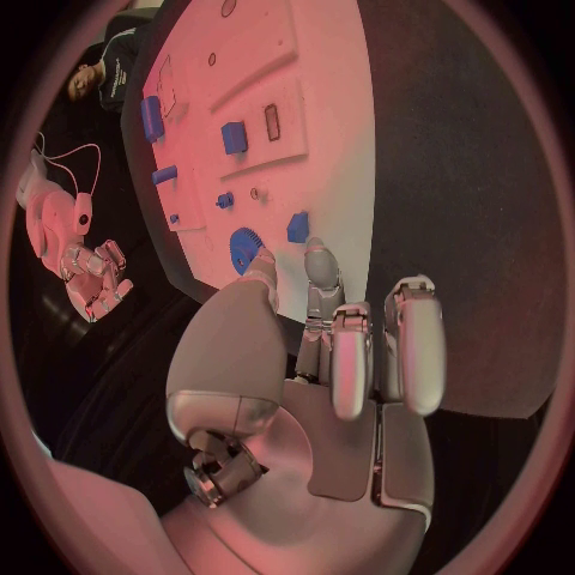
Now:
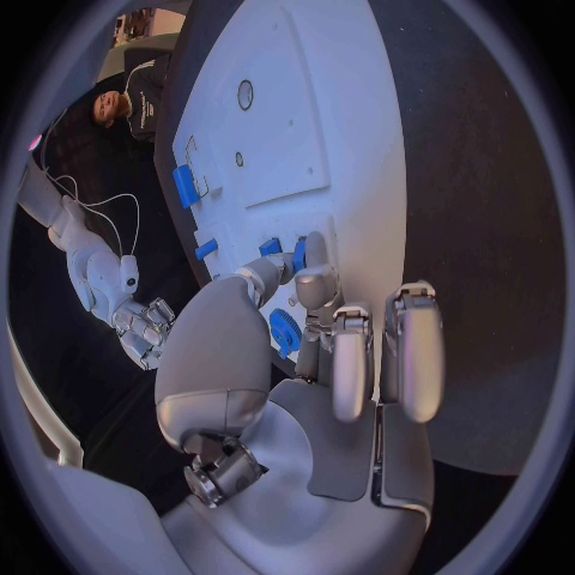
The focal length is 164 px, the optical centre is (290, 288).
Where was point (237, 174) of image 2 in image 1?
[208, 75]
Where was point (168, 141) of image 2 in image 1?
[139, 88]
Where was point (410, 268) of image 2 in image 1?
[387, 120]
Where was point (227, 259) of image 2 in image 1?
[186, 186]
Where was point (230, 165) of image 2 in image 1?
[202, 70]
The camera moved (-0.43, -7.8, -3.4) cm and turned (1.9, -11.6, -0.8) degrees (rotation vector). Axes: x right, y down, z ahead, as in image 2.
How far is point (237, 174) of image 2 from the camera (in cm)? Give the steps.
In image 1: (208, 75)
Lens distortion: too large to triangulate
Depth by eye ≈ 15.4 cm
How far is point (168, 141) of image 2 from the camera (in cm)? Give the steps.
In image 1: (139, 88)
Lens distortion: too large to triangulate
Depth by eye ≈ 26.7 cm
